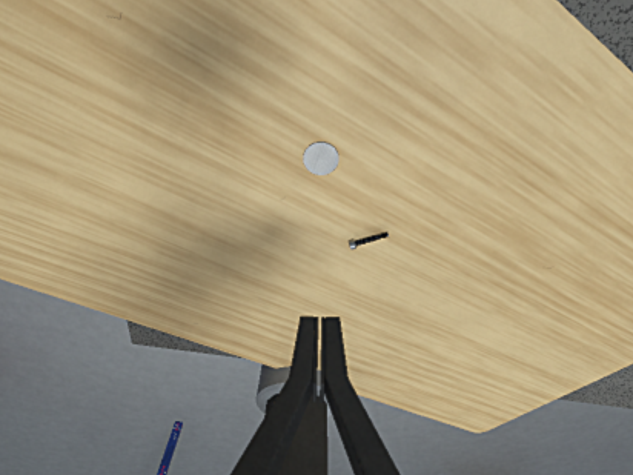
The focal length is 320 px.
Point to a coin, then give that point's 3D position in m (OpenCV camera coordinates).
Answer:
(320, 159), at (0.002, -0.049, 0.196)

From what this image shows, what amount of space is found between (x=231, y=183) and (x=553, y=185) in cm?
21.0

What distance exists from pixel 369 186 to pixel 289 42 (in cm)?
9.7

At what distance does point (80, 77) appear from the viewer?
0.561ft

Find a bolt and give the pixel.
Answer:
(367, 240)

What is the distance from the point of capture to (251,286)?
274 mm

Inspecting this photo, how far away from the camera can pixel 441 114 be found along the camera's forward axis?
17.9cm

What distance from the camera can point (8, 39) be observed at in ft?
0.525

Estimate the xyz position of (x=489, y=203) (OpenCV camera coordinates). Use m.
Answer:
(0.117, -0.023, 0.216)

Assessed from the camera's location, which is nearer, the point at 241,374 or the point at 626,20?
the point at 626,20

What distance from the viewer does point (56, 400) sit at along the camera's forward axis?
197.6 centimetres

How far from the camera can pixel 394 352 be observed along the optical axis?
0.330 metres

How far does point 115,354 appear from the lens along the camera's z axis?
65.00 inches

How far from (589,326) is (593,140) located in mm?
196

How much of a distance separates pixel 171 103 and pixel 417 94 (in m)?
0.138

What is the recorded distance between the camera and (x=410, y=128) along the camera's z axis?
184 mm

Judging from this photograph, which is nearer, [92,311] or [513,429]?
[92,311]

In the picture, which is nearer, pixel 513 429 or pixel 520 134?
pixel 520 134

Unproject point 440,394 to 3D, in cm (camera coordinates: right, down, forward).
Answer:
(14.2, 17.8, 38.1)
